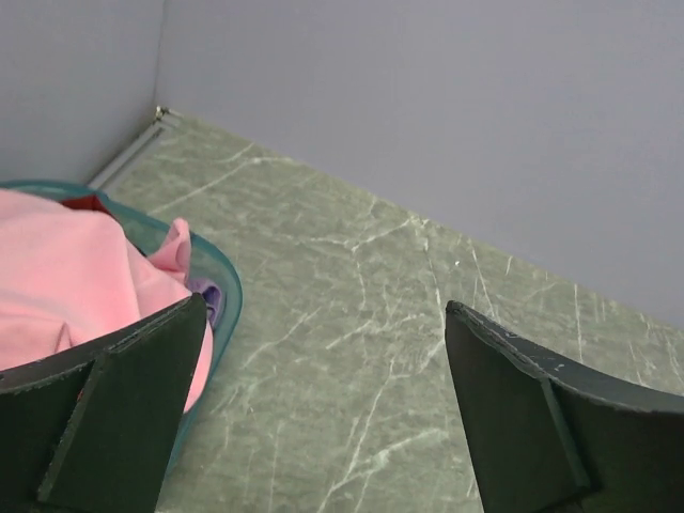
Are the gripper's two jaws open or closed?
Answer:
Open
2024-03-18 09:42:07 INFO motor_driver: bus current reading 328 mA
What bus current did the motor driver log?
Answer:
The logged bus current was 328 mA.
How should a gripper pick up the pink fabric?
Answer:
Pinch a raised fold gently and lift it slowly so it doesn't snag on anything.
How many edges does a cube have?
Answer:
A cube has 12 edges.
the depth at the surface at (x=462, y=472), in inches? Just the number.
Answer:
17.6
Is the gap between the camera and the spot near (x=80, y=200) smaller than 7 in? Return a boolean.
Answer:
False
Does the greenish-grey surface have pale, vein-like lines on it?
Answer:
Yes, pale vein-like lines run across the surface.
